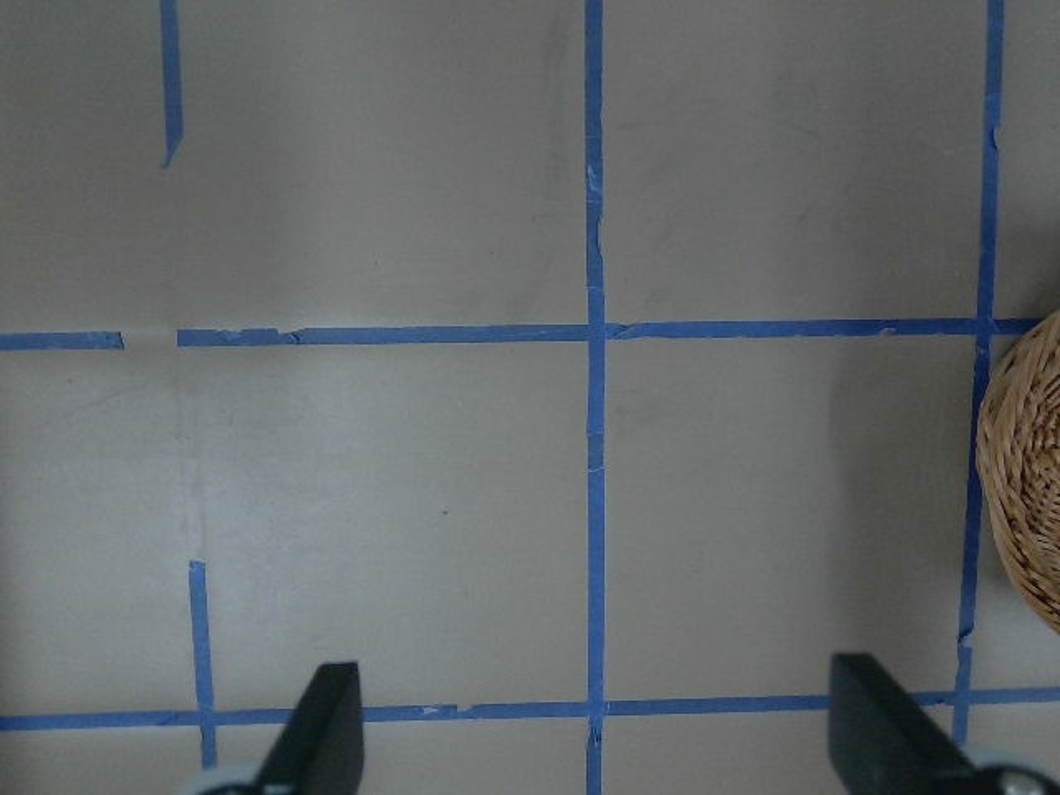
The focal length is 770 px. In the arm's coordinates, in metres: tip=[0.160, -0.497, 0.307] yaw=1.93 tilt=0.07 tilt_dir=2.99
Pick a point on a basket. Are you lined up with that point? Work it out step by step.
Basket: at (1017, 443)
Where the gripper would land: (541, 471)
Gap right in the image ≈ 0.249 m
Gap up in the image ≈ 0.020 m
Image right, in the arm's axes = (cos(yaw), sin(yaw)) = (cos(1.93), sin(1.93)) = (-0.352, 0.936)
Image up, in the arm's axes = (-sin(yaw), cos(yaw)) = (-0.936, -0.352)
Move = gap right · image right + gap up · image up = 0.249 · (-0.352, 0.936) + 0.020 · (-0.936, -0.352) = (-0.106, 0.226) m
Target = tip + move = (0.160, -0.497) + (-0.106, 0.226) = (0.054, -0.271) m
Length of the move = √((-0.106)² + 0.226²) = 0.250 m
Lined up (within 0.02 m)? 0.250 ≥ 0.02, so no
